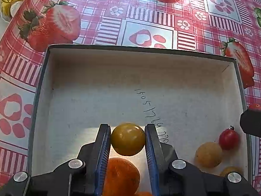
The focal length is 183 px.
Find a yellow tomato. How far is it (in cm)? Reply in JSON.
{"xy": [127, 138], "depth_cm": 11.1}
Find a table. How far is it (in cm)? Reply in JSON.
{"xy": [155, 4], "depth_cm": 25.6}
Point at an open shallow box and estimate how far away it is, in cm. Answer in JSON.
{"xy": [195, 92], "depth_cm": 19.8}
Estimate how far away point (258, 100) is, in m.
0.208
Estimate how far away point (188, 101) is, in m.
0.193
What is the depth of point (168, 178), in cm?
7.3
